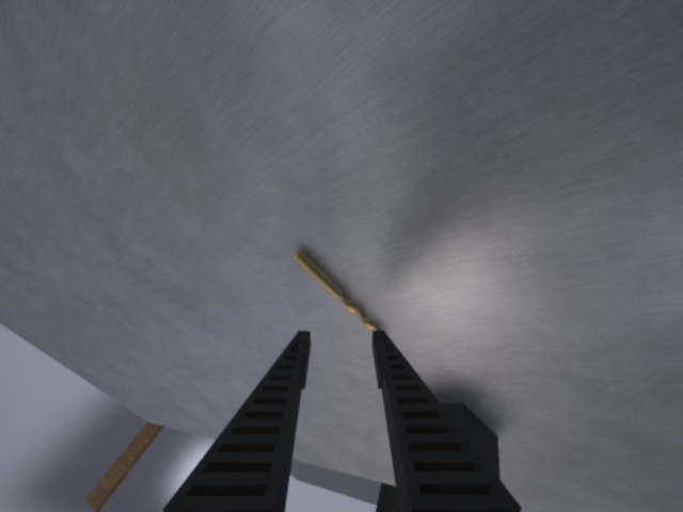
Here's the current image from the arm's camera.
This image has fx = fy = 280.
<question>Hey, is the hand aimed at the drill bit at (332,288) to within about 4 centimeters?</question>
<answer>Yes.</answer>
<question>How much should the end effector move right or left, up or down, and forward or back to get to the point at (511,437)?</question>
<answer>Right 12.7 centimeters, then down 10.9 centimeters, then forward 1.9 centimeters.</answer>
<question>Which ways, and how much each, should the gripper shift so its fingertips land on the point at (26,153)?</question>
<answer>Left 22.5 centimeters, then up 8.7 centimeters, then forward 9.5 centimeters.</answer>
